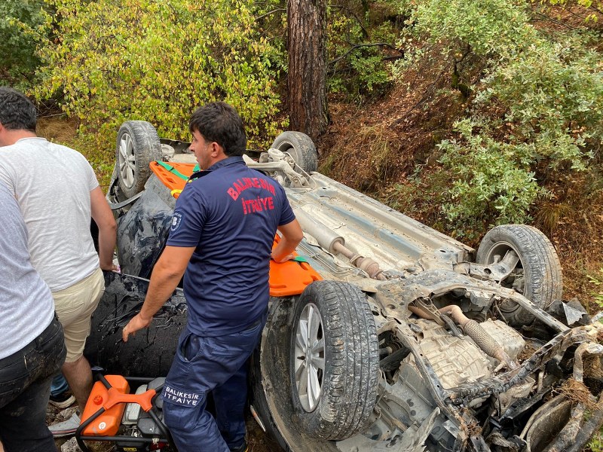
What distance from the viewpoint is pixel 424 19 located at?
5660 mm

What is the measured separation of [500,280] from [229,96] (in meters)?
4.67

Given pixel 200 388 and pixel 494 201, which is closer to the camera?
pixel 200 388

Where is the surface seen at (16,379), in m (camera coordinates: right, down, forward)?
(-1.23, 0.66, 1.88)

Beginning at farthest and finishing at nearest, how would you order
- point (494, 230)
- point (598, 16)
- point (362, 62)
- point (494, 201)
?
point (362, 62)
point (598, 16)
point (494, 201)
point (494, 230)

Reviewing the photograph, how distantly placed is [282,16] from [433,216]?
5.44 meters

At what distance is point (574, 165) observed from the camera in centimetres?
437

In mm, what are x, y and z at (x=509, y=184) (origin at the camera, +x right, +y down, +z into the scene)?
(2139, -423, 4477)

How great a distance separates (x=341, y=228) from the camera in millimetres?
4219

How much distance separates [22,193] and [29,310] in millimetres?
750

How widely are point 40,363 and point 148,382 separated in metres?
1.11

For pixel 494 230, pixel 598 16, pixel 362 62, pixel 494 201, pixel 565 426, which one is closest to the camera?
pixel 565 426

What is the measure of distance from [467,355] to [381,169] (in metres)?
4.17

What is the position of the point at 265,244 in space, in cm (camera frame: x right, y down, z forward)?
(-20, 10, 244)

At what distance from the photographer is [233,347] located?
243 cm

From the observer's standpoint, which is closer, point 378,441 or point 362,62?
point 378,441

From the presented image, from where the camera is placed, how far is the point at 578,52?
16.7 feet

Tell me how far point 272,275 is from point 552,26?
560cm

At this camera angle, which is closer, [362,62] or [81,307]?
[81,307]

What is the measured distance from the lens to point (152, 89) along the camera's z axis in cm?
622

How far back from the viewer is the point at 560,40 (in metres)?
5.38

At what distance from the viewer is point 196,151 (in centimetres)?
237

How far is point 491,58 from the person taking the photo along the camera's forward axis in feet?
19.1
